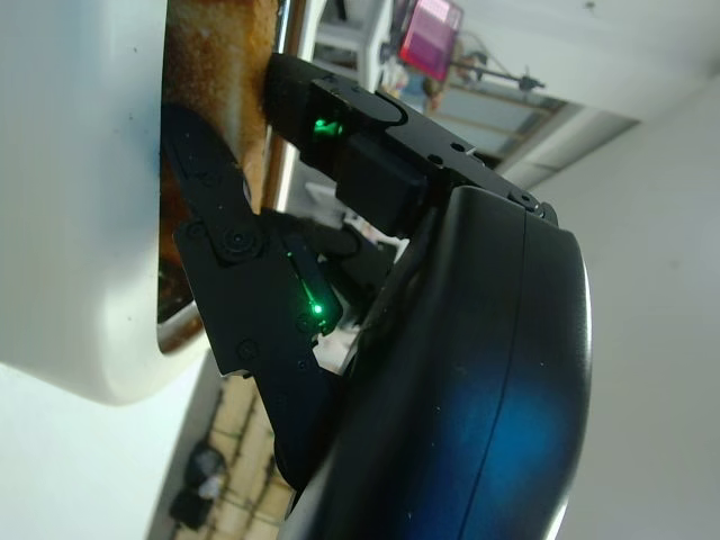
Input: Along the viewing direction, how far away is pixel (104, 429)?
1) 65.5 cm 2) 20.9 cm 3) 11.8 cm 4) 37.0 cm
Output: 4)
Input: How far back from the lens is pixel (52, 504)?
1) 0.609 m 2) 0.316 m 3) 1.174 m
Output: 2)
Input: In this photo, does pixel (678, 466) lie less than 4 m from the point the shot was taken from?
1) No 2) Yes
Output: 2)
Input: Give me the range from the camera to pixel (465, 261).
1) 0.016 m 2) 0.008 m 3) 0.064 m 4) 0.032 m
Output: 3)
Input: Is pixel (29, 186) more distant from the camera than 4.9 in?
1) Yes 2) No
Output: 2)
